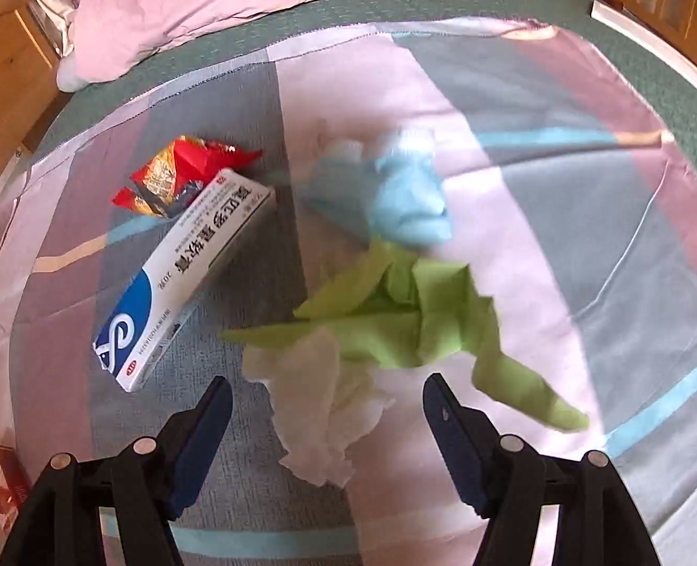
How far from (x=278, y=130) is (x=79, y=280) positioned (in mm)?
193

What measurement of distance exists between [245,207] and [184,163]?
61 millimetres

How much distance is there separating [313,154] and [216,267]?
0.10m

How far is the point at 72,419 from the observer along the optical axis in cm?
13.9

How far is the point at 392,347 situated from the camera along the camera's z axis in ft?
0.41

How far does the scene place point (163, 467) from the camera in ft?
0.20

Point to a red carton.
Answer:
(2, 487)

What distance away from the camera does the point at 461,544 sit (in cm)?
10.2

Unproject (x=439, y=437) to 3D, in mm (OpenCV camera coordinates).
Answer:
(30, 50, 94)

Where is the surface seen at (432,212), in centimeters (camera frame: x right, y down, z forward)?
(4.2, -3.6, 15.7)

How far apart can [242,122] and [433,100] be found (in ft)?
0.51

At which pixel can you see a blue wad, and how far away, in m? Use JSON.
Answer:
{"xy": [403, 197], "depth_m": 0.150}

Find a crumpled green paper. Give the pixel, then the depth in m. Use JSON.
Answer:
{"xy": [419, 317], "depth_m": 0.125}

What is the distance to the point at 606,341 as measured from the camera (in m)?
0.13

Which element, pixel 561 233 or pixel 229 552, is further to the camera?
pixel 561 233

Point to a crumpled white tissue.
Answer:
(322, 407)

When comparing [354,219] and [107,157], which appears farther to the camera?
[107,157]

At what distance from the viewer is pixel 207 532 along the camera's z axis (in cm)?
11.2

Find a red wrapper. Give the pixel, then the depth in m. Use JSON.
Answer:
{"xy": [176, 170], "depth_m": 0.175}

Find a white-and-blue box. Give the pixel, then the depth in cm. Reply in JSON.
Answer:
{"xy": [182, 276], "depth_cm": 14.8}

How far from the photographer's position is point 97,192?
0.23 meters

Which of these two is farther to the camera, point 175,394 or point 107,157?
point 107,157

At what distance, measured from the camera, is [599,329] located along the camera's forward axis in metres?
0.14
